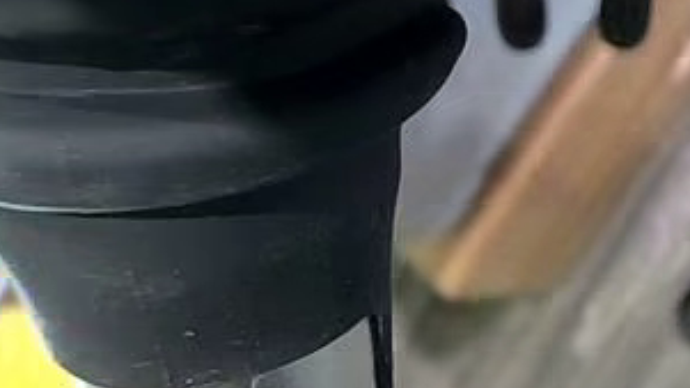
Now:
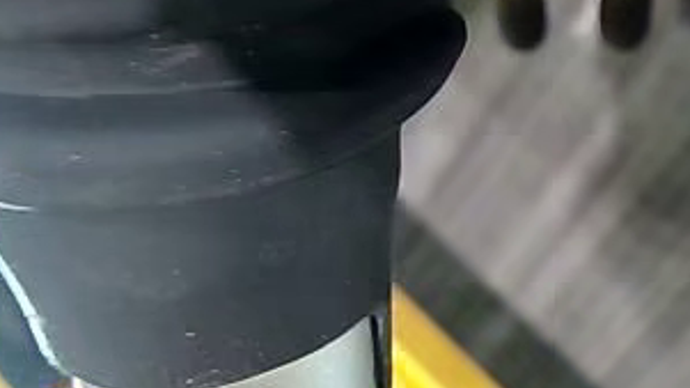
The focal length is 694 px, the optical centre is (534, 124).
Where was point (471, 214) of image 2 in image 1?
out of view
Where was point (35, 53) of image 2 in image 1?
on the gripper
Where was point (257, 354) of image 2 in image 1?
on the gripper
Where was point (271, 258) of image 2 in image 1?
on the gripper
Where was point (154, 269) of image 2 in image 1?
on the gripper
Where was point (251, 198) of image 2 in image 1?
on the gripper
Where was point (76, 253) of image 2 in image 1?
on the gripper
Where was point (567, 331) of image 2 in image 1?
out of view
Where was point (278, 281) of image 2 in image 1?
on the gripper
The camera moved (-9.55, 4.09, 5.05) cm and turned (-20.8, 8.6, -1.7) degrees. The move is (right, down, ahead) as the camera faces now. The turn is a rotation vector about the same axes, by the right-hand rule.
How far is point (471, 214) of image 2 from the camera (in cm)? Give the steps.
In image 1: out of view, so can't triangulate
Estimated depth ≈ 65.0 cm
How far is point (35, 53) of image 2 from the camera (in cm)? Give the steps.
In image 1: it moves with the camera, so can't triangulate
Estimated depth ≈ 5.3 cm
